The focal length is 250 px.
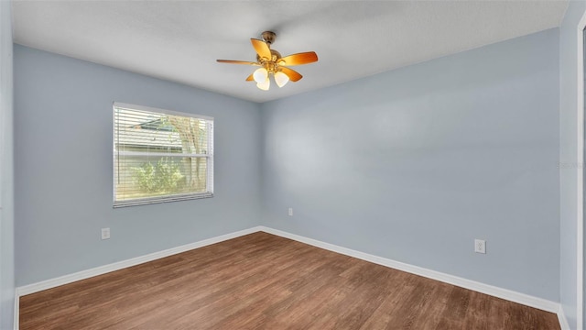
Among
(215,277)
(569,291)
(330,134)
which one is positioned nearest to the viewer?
(569,291)

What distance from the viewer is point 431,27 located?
2.10 metres

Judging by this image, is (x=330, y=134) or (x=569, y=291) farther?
(x=330, y=134)

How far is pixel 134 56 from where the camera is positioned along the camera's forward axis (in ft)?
8.57

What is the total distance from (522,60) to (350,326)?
2751 millimetres

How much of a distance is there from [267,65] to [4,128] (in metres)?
1.71

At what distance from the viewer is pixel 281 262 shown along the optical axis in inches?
124

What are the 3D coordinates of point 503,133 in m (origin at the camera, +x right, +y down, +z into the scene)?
(1.96, -0.30, 2.33)

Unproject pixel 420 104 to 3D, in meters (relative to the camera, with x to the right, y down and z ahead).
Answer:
(1.45, -0.68, 2.82)

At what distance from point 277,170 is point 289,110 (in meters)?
1.06

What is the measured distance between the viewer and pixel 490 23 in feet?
6.64

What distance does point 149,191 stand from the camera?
3.28 metres

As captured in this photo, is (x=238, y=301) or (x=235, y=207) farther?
(x=235, y=207)

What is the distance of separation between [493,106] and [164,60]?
340 centimetres

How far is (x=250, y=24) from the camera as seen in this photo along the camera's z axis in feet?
6.62

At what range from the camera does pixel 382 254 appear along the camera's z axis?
10.2ft

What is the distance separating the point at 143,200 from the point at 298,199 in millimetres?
2184

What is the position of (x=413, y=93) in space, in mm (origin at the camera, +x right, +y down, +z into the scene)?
(1388, -818, 2869)

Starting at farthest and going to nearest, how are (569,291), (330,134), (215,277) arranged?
(330,134) → (215,277) → (569,291)

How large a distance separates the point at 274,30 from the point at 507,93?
2.20 meters

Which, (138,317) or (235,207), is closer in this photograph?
(138,317)

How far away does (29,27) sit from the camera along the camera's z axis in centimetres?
206

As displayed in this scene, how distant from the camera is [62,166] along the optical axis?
2.59 metres
